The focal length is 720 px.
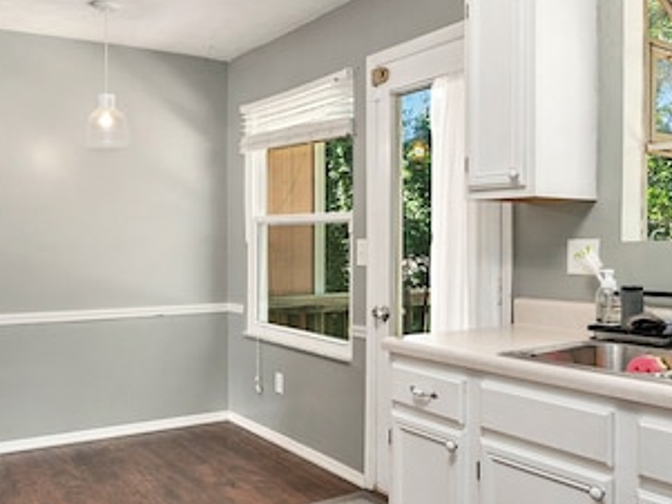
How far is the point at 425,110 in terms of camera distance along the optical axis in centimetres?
332

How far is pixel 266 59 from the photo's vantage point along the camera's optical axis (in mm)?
4552

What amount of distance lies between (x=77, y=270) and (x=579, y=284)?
10.3ft

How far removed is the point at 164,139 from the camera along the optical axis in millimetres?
4759

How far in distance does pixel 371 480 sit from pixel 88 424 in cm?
196

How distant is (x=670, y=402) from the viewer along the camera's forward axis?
1.60 meters

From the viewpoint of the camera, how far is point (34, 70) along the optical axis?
14.1 feet

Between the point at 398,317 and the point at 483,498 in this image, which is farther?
the point at 398,317

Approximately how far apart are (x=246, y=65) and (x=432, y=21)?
1900 millimetres

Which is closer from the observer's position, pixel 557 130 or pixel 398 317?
pixel 557 130

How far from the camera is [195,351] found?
490 cm

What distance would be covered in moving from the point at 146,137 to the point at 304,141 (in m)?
1.17

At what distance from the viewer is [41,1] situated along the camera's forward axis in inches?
146

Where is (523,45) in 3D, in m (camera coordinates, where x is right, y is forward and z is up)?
(0.59, 2.29, 0.66)

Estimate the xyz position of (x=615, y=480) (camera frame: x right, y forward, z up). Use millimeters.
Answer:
(656, 1734, -537)

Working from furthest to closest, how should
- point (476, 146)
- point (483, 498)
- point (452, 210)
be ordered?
point (452, 210) > point (476, 146) > point (483, 498)

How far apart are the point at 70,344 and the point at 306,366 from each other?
1.51m

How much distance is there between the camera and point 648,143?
2.38m

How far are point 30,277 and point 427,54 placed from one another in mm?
2729

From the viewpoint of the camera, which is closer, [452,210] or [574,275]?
[574,275]

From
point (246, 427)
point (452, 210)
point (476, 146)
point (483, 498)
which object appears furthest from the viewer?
point (246, 427)

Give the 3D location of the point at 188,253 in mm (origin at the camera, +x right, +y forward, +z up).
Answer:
(-1001, 4892, -4)

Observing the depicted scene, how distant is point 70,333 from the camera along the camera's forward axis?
4468 millimetres
